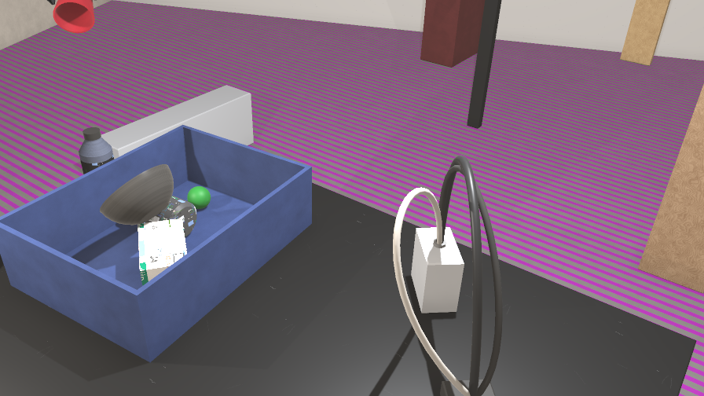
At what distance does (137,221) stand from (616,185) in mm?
2140

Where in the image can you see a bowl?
(141, 197)

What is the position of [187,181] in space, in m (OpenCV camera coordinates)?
(-0.332, -0.032, 1.243)

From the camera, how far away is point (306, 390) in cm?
81.1

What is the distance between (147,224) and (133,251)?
8.8 cm

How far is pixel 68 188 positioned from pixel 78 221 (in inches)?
2.60

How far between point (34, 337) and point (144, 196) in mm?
251

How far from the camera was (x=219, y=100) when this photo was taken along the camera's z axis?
255.1 cm

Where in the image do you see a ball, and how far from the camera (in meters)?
(199, 197), 1.135 meters

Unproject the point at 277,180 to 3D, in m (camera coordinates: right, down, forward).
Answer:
(-0.135, -0.032, 1.122)

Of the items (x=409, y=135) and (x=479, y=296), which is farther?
(x=409, y=135)

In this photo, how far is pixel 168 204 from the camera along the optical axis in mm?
1047

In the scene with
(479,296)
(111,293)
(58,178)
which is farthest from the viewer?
(58,178)

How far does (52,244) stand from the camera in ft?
3.290

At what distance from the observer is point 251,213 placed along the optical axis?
3.126 ft

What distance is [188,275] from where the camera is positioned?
2.819ft

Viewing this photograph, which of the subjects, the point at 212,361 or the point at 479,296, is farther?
the point at 212,361

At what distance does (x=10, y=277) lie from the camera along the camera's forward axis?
3.129 ft

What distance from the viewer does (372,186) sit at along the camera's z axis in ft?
8.135
